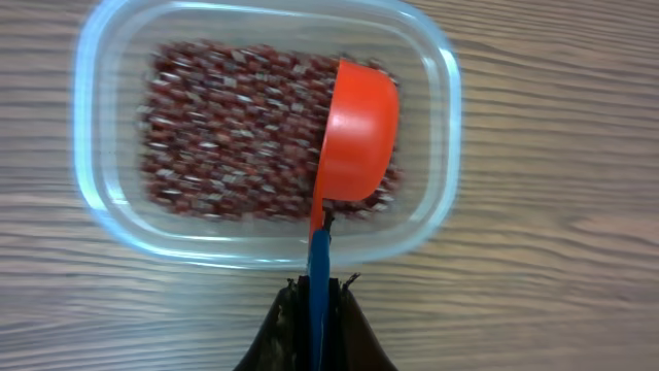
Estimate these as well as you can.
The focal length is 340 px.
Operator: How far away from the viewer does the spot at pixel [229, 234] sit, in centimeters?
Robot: roughly 20.7 cm
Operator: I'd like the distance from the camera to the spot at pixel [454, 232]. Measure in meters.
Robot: roughly 0.232 m
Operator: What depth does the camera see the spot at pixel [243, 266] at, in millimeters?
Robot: roughly 209 mm
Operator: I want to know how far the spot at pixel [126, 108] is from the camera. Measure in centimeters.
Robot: roughly 19.6 cm
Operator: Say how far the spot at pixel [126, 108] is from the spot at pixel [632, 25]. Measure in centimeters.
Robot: roughly 36.4 cm
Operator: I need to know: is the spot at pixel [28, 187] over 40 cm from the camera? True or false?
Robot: false
